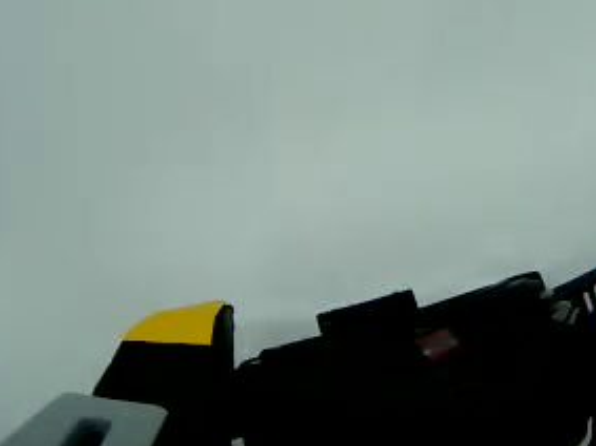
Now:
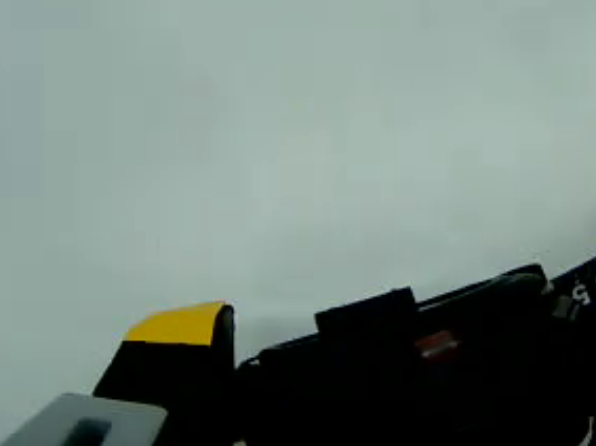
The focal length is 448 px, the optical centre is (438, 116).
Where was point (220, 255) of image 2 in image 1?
[226, 255]
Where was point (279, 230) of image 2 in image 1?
[283, 231]
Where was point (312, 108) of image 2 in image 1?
[317, 111]
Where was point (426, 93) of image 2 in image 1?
[429, 96]
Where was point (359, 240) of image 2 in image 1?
[360, 242]
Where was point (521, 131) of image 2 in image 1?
[524, 134]
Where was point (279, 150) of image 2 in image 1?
[284, 153]
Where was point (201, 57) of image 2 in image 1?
[209, 61]
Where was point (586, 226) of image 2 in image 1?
[587, 230]
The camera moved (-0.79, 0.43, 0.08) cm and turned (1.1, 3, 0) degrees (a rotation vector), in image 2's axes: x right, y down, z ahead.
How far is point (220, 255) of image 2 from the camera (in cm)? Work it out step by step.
Match in image 1: (226, 255)
Lens distortion: too large to triangulate
Estimated depth ≈ 13.7 cm
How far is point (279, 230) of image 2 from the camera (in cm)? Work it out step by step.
Match in image 1: (283, 231)
Lens distortion: too large to triangulate
Estimated depth ≈ 14.3 cm
